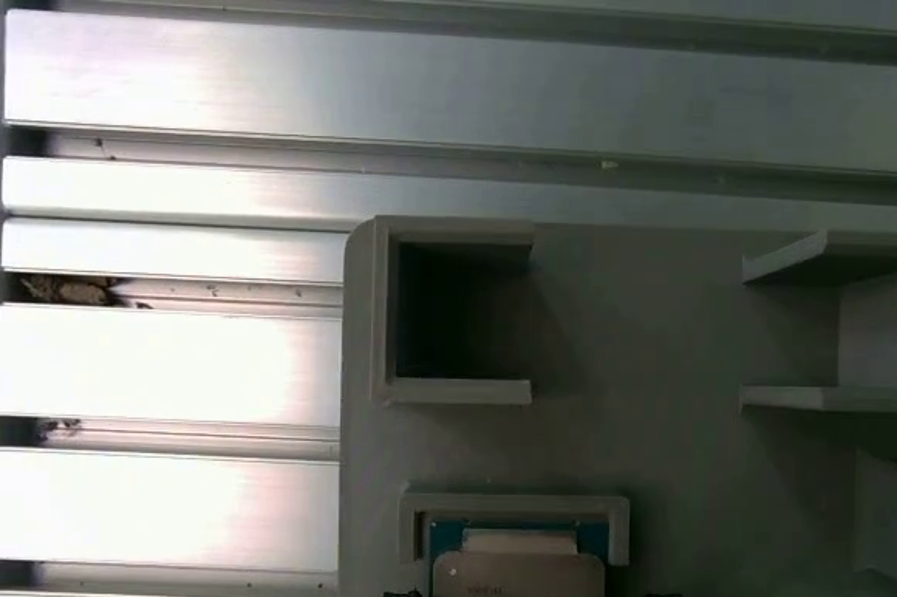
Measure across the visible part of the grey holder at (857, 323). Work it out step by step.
Physical size ≈ 3.7 cm
Opposite edges: (856, 411), (859, 236)
Size in pixels = √((859 - 856)² + (411 - 236)²) = 175 px
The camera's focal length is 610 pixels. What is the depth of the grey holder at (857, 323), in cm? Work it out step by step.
Depth = focal length · physical size / size in pixels = 610 · 3.7 / 175 = 12.9 cm
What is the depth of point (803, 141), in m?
0.171
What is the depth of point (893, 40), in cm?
17.1
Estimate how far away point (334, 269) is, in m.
0.168
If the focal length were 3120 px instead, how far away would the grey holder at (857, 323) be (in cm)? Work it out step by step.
Depth = focal length · physical size / size in pixels = 3120 · 3.7 / 175 = 66.0 cm
